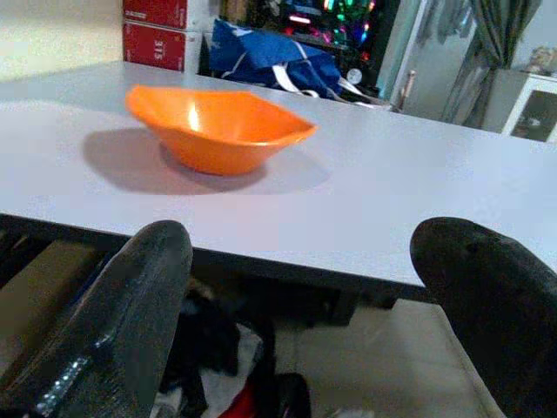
How far does the camera sit from the point at (x=24, y=216), in centimetres? Leave out the unit. 24.1
How far does the camera sit from the point at (x=339, y=180), in centimetres? Leave out the unit. 40.3
How far does the camera sit from the point at (x=117, y=50), in centimetres? Leave out the unit. 82.3
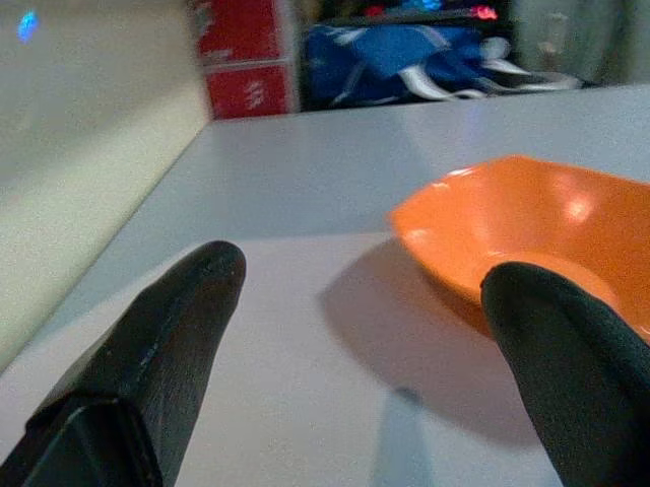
How far does the camera sit from the point at (x=108, y=221), in centimetres? Leave out the unit. 39.6
How far does the camera sit from the point at (x=382, y=353), in centimetres? Leave out the unit. 24.4
How far does the camera sit from the point at (x=313, y=53), in centimetres? Leave out the unit. 81.0
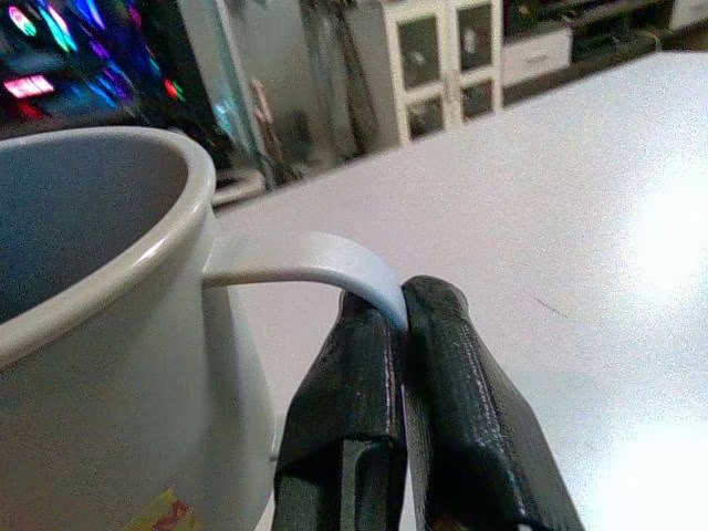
How far does the camera sit from the point at (x=23, y=256), in centimetres? Leave out the unit. 12.9
How far does the camera sit from the point at (x=232, y=436), in centimetres? Leave out the unit. 10.1
How far does the camera sit from the point at (x=539, y=258), in centimetres? Leave out the unit. 39.4
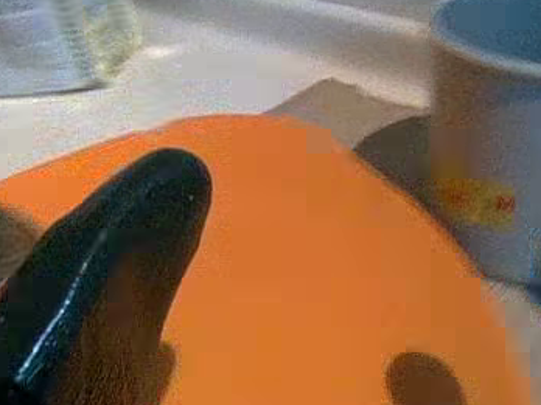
How far does the camera sit from the point at (x=454, y=362), in centimetres? Leave out the unit. 16.7
How far does the camera sit from the point at (x=373, y=101), in centimetres? Leave out the unit. 31.1
How far does the camera sit from the point at (x=92, y=51), in centimetres? Leave out the unit. 35.5
